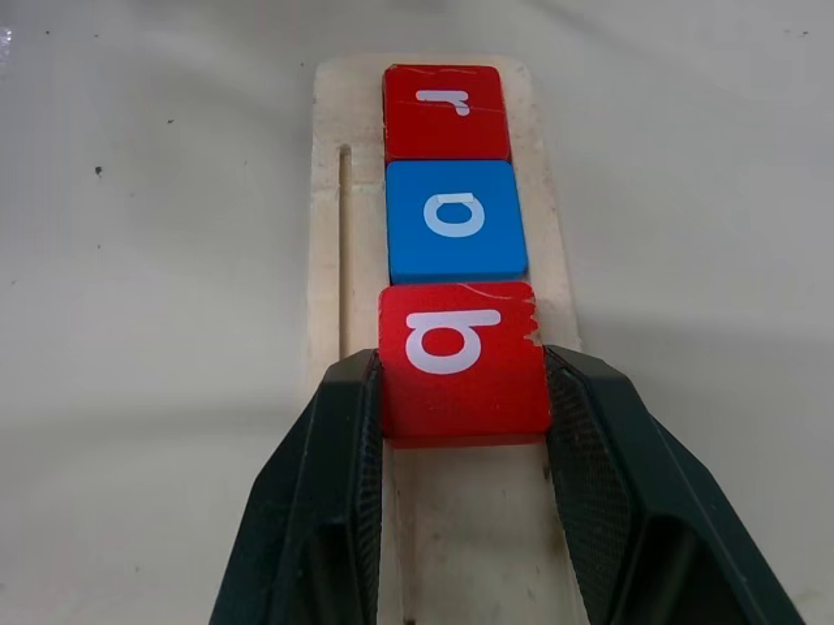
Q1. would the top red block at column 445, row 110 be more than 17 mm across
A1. Yes

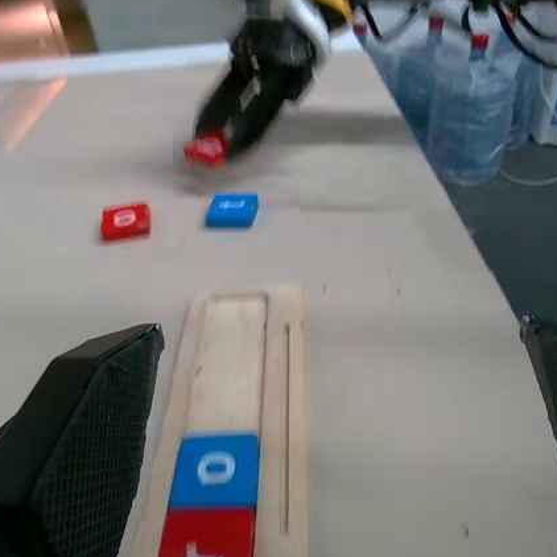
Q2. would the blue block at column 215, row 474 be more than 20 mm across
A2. Yes

